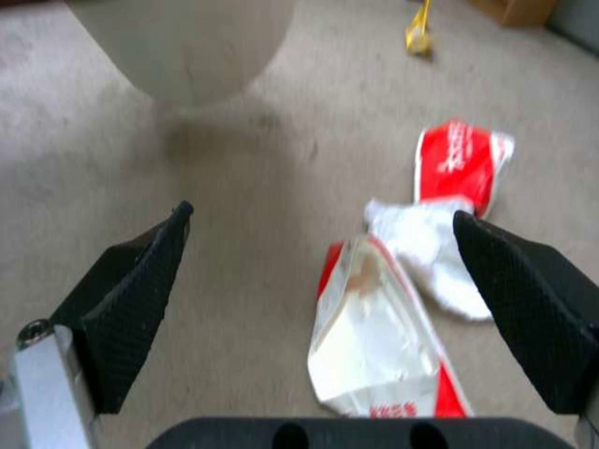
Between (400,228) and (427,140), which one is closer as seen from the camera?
(400,228)

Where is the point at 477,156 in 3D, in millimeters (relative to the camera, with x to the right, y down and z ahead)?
(195, -55, 335)

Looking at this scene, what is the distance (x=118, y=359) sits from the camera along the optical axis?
0.078 m

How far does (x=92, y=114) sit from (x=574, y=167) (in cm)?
64.1

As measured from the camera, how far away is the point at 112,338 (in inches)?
2.98

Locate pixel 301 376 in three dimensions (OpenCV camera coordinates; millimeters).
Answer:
(1, 86, 228)

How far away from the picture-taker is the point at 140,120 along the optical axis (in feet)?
1.130

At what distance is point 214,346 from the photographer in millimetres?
228

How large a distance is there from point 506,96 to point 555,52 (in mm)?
375

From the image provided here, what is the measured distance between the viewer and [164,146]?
0.330 metres

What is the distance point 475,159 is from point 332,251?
19.0 centimetres

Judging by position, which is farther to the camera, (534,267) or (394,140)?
(394,140)

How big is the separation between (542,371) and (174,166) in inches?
12.50

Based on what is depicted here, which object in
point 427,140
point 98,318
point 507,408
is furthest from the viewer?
point 427,140

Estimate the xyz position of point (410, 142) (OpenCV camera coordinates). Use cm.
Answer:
(14.9, -8.2, 41.4)

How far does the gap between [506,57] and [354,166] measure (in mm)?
523

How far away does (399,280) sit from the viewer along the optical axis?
236mm

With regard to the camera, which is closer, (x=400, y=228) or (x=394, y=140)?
(x=400, y=228)

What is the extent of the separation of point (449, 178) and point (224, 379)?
0.919ft

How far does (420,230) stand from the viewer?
0.274m

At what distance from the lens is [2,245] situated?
24.8cm

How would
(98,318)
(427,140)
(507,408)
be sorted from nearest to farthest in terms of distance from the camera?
(98,318) < (507,408) < (427,140)

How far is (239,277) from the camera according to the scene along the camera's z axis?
0.867 ft
